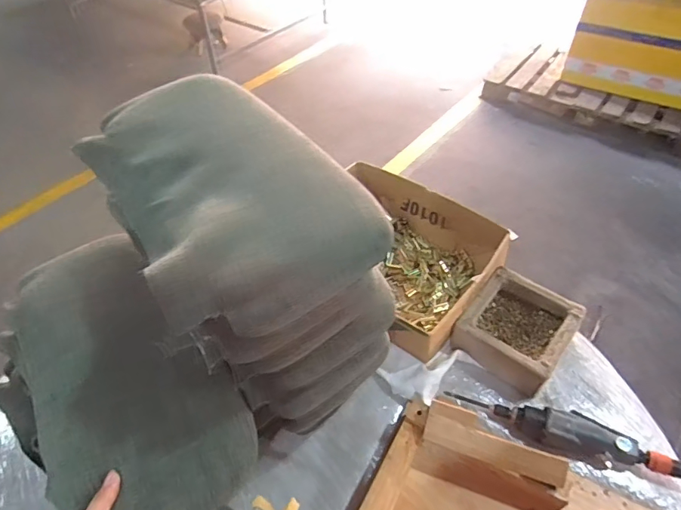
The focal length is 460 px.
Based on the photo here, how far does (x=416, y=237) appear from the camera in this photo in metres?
0.991

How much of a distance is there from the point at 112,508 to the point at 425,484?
0.416 m

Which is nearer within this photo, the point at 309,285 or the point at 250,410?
the point at 309,285

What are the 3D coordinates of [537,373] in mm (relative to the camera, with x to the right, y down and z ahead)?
(308, 185, 718)

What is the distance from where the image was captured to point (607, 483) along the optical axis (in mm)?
674

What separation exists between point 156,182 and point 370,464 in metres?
0.511

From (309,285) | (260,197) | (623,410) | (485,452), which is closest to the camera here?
(309,285)

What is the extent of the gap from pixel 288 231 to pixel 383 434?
44.1 cm

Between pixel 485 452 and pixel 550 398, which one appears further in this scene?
pixel 550 398

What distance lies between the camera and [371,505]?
617mm

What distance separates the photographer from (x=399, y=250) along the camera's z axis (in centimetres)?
96.1

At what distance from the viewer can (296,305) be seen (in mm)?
403

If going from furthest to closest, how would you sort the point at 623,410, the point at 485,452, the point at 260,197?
the point at 623,410 → the point at 485,452 → the point at 260,197

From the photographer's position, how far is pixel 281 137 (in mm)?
568

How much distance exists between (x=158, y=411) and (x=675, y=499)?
2.387ft

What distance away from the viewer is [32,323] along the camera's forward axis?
0.622 meters

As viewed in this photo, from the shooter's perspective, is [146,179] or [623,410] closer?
[146,179]

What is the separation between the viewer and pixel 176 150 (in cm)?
57.1

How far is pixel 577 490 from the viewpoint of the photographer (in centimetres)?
65.5

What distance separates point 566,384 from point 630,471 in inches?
5.79

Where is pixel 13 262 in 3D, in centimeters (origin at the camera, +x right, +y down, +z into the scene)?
(-142.4, 3.1, 199.5)

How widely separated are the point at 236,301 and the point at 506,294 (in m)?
0.608

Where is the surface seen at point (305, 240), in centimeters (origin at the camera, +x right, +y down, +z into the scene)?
(-3.3, -1.4, 43.6)
